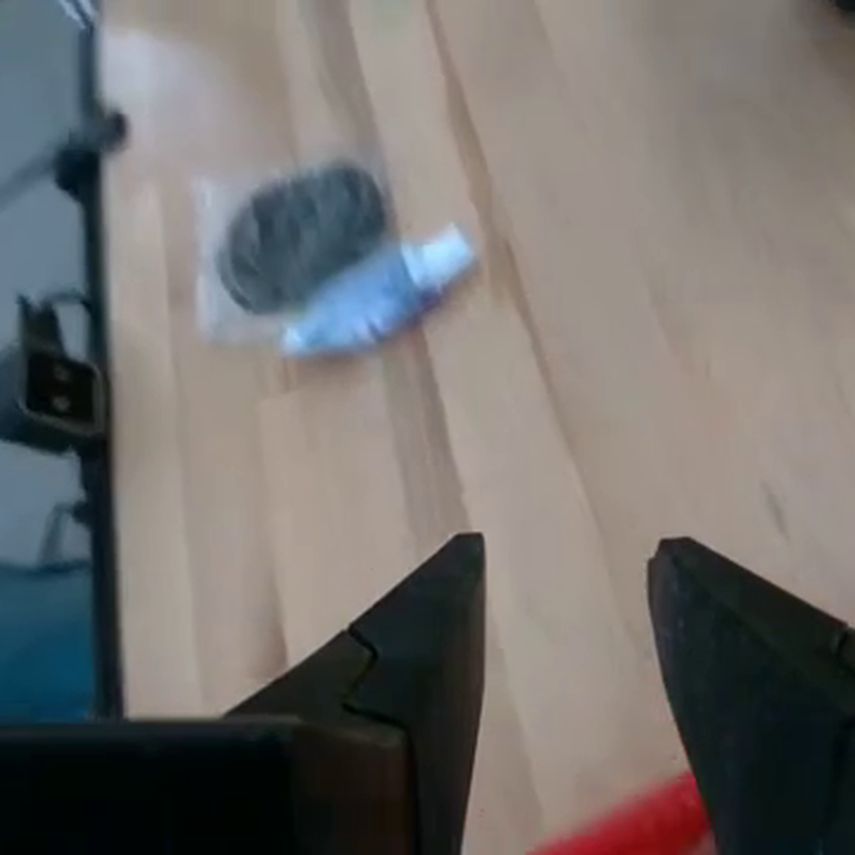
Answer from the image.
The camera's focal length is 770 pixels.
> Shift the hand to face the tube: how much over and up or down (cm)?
Move 5.7 centimetres left and 0.0 centimetres up to align with the tube.
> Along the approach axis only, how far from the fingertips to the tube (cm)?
Roughly 22.7 centimetres ahead of the tips.
